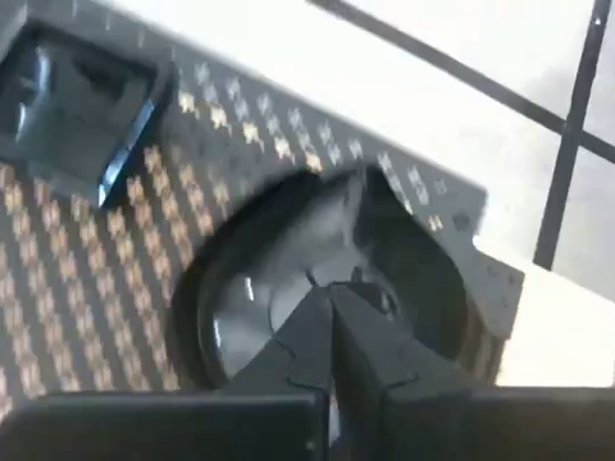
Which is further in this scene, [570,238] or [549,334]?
[570,238]

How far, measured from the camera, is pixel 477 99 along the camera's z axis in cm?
132.2

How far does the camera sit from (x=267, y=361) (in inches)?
2.59

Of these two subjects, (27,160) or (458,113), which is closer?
(27,160)

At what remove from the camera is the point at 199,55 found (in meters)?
0.19

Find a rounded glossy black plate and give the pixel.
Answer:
(268, 288)

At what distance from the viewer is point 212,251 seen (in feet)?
0.57

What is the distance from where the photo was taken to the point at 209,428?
35 mm

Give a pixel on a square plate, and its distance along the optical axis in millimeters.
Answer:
(64, 109), 150 millimeters

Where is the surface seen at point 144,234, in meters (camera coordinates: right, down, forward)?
(-0.067, 0.002, 0.168)

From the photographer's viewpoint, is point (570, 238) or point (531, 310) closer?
point (531, 310)

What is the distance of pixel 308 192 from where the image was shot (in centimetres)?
18.6

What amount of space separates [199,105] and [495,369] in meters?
0.28

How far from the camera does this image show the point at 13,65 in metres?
0.15

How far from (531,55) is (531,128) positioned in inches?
11.77

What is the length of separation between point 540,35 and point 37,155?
1.75 meters

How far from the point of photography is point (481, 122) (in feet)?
4.26

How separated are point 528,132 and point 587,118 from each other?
0.34 m

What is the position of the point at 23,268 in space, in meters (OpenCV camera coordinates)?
(-0.109, 0.015, 0.155)
